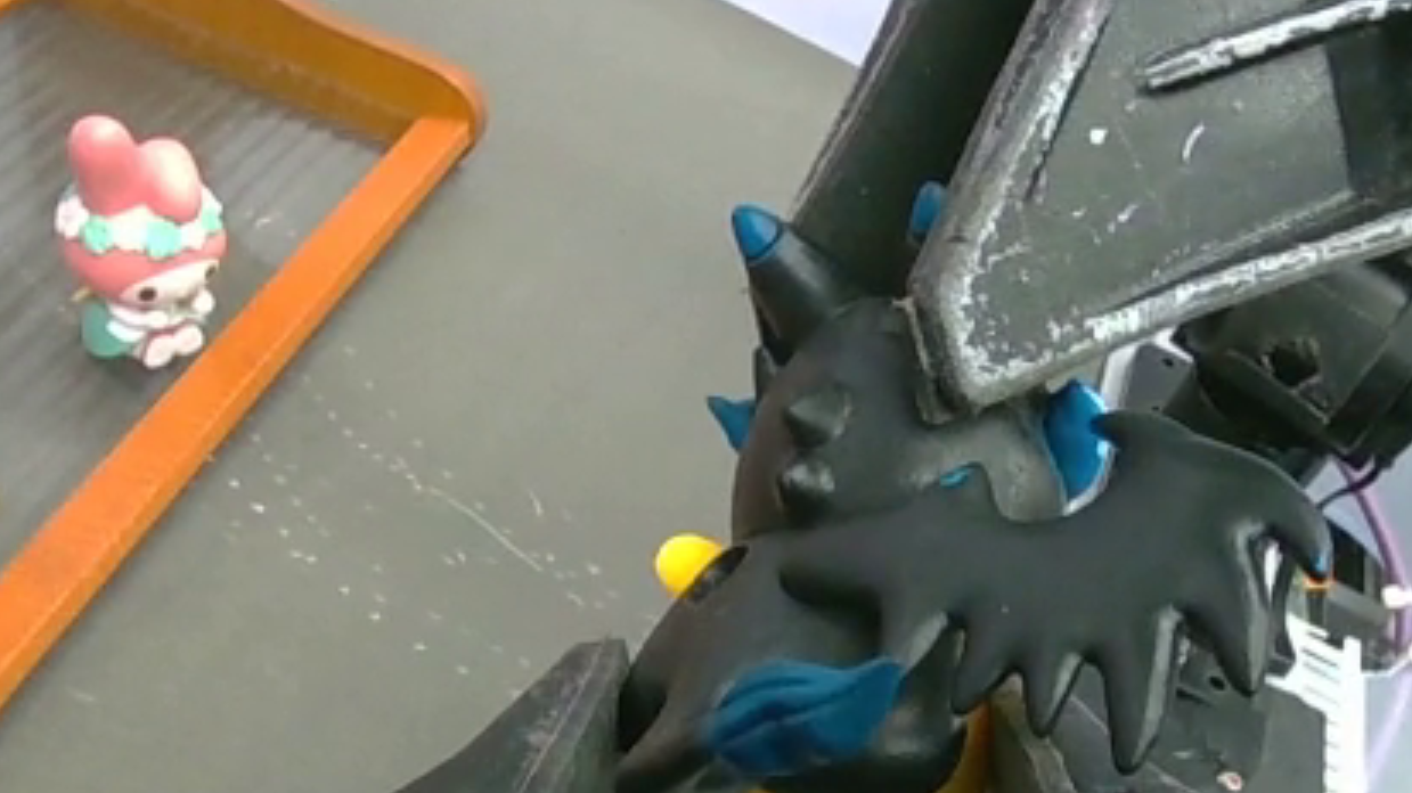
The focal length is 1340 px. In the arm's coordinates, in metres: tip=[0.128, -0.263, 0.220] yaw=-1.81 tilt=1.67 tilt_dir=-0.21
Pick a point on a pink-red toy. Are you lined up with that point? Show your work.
Pink-red toy: at (141, 230)
Going straight down, the gripper lands at: (801, 677)
Error right in the image ≈ -0.150 m
Error up in the image ≈ 0.217 m
Image right, in the arm's axes = (cos(yaw), sin(yaw)) = (cos(-1.81), sin(-1.81)) = (-0.237, -0.972)
Image up, in the arm's axes = (-sin(yaw), cos(yaw)) = (0.972, -0.237)
Move = error right × image right + error up × image up = -0.150 × (-0.237, -0.972) + 0.217 × (0.972, -0.237) = (0.246, 0.094) m
New position = tip + move = (0.128, -0.263) + (0.246, 0.094) = (0.374, -0.169) m
Length of the move = √(0.246² + 0.094²) = 0.263 m
Lined up (within 0.02 m)? 0.263 ≥ 0.02, so no
